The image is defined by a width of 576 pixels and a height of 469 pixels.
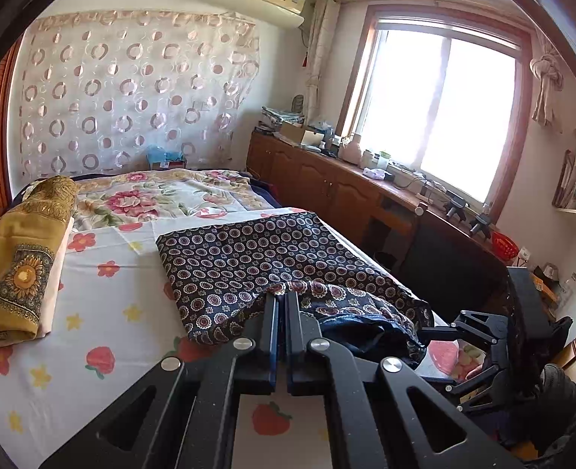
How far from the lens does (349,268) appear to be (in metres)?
0.316

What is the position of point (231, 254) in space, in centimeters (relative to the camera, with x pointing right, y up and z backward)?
(-7.2, -2.5, -29.1)

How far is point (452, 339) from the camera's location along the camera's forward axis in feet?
0.609

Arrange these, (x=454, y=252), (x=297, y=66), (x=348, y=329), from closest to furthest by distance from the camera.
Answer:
(x=348, y=329) → (x=454, y=252) → (x=297, y=66)

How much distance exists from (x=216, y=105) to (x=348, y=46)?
1253 mm

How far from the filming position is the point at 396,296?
0.916 feet

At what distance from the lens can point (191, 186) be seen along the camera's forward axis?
1091 millimetres

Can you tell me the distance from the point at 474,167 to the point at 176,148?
2216 mm

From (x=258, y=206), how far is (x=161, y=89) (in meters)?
1.303

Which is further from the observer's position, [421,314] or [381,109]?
[381,109]

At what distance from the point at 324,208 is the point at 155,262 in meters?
1.332

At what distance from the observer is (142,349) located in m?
0.166

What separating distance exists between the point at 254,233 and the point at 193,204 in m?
0.719

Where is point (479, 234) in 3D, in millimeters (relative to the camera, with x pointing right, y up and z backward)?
(1067, 13, -971)

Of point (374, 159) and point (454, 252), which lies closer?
point (454, 252)

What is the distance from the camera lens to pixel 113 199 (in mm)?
790

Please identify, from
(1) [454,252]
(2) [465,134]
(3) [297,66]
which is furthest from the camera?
(3) [297,66]

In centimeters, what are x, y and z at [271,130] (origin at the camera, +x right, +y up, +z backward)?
(-13.8, 89.3, -187.0)

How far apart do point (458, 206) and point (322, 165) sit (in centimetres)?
89.5

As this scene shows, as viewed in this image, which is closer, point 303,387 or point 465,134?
point 303,387

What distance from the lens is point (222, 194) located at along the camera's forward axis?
3.590 ft

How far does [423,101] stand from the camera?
1.251m

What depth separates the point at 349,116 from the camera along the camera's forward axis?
5.573 feet
